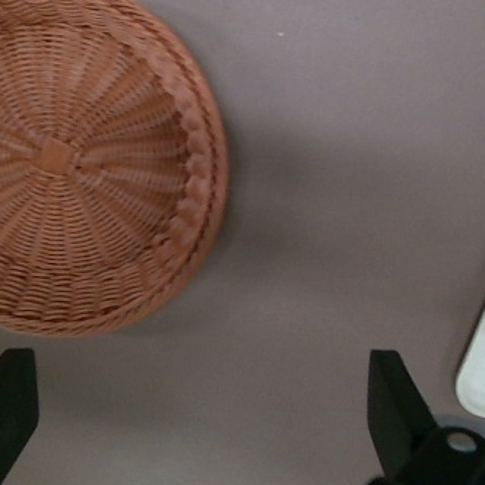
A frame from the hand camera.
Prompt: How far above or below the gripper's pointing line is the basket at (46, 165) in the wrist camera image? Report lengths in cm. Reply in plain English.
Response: Looking through the wrist camera, the vertical separation between the gripper's forward line and the basket is 0.8cm up.

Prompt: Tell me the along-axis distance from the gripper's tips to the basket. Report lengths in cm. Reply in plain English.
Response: The forward distance from the fingertips along the tool axis to the basket is 32.7cm.

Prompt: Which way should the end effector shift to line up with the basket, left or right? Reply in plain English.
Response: The side of the gripper that the basket is on is the left.

